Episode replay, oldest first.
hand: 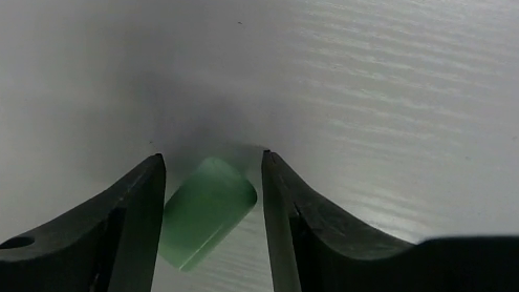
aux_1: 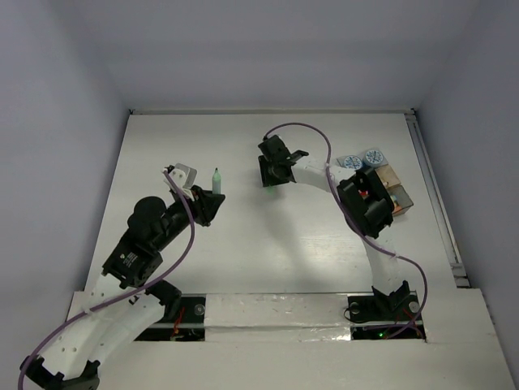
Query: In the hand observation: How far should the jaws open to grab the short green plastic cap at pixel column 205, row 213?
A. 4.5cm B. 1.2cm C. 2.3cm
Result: C
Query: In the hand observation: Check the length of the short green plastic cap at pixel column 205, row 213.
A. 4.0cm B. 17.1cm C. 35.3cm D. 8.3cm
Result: A
